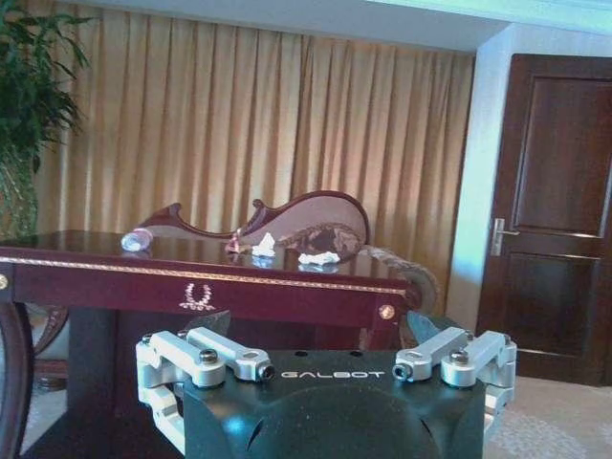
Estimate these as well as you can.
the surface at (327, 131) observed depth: 319.1 cm
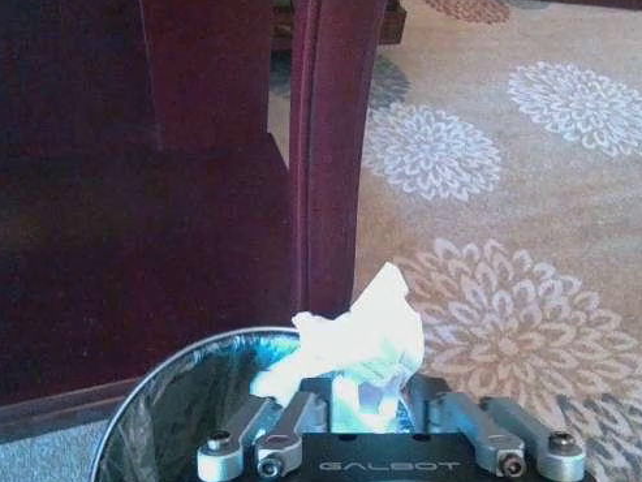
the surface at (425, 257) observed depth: 84.8 cm
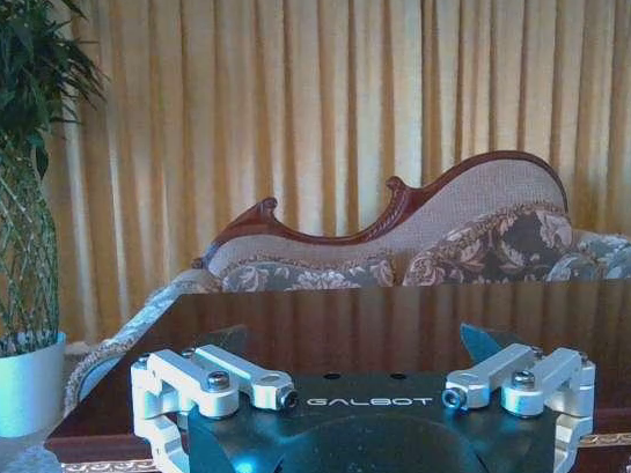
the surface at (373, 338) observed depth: 63.7 cm
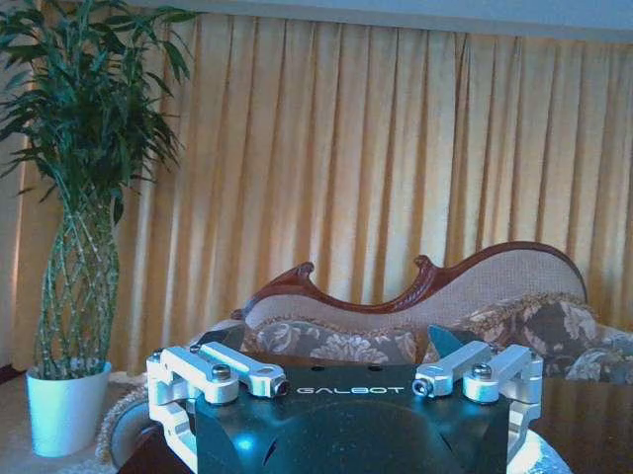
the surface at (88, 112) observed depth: 164.3 cm
